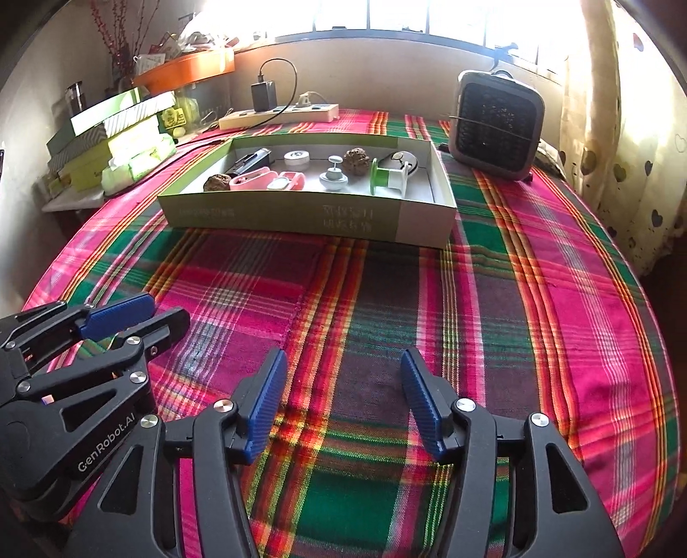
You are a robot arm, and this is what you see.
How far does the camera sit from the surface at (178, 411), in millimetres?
Approximately 105 millimetres.
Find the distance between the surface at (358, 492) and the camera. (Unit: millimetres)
Approximately 84 millimetres.
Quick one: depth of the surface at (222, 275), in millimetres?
Approximately 166 millimetres.
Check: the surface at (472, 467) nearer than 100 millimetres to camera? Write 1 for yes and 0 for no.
1
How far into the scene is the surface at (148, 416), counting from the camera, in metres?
Approximately 0.061 metres.
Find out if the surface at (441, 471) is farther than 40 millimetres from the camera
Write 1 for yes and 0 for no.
1
